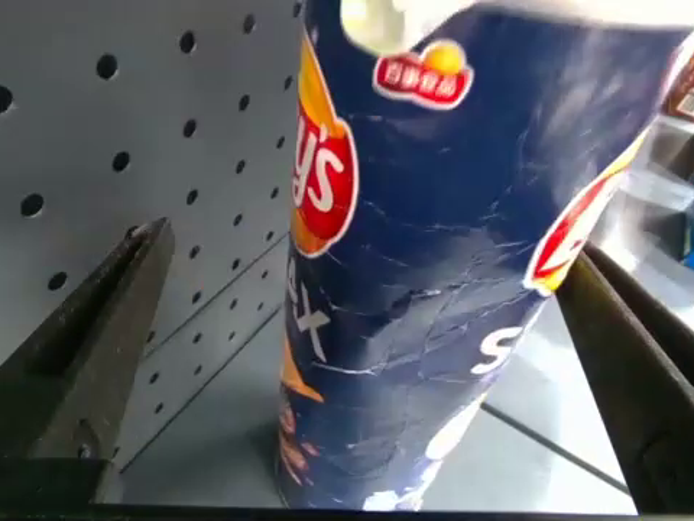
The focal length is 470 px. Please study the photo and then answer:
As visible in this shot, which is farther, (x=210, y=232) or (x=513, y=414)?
(x=513, y=414)

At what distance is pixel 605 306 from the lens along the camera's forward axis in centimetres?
10.0

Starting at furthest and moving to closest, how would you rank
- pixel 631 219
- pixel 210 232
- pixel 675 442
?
pixel 631 219, pixel 210 232, pixel 675 442

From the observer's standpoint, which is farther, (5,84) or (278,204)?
(278,204)

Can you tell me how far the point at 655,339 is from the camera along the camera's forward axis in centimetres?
9.1

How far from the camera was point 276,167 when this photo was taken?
19.1 centimetres

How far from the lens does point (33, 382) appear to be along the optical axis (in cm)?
7.1

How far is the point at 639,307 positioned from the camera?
9.8cm

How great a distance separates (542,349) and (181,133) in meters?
0.223

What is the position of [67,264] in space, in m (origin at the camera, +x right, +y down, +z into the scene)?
(-0.071, 0.001, 0.114)

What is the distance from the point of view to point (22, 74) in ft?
0.276

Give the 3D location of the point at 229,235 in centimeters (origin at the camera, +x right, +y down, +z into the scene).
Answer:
(-4.6, -1.0, 18.2)

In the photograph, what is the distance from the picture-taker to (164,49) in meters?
0.111

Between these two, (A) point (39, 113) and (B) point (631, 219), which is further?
(B) point (631, 219)

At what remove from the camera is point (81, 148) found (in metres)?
0.103

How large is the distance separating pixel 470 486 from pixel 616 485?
7.5cm

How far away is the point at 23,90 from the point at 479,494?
204 mm

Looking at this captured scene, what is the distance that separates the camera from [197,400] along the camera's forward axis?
0.717 feet

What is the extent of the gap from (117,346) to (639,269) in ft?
1.262

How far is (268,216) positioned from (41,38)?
126 millimetres

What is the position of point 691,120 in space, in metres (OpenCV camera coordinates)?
(0.443, -0.180, 0.640)

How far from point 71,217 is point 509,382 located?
0.212 m

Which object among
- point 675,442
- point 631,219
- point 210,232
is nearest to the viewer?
point 675,442
